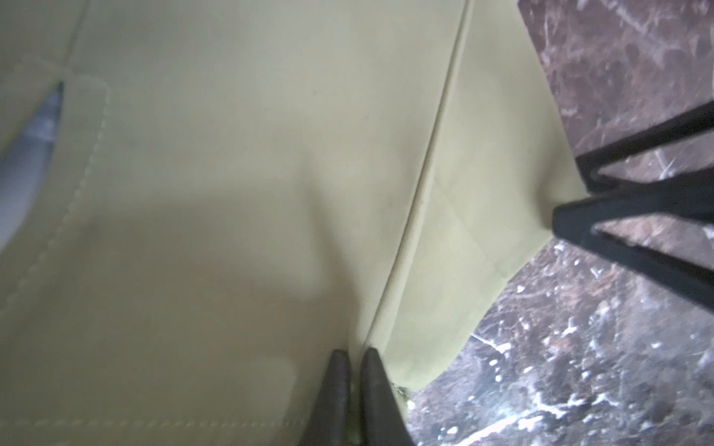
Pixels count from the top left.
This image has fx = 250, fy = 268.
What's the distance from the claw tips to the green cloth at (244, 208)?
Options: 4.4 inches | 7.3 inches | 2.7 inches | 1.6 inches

2.7 inches

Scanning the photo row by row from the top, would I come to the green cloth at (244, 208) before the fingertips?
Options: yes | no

yes

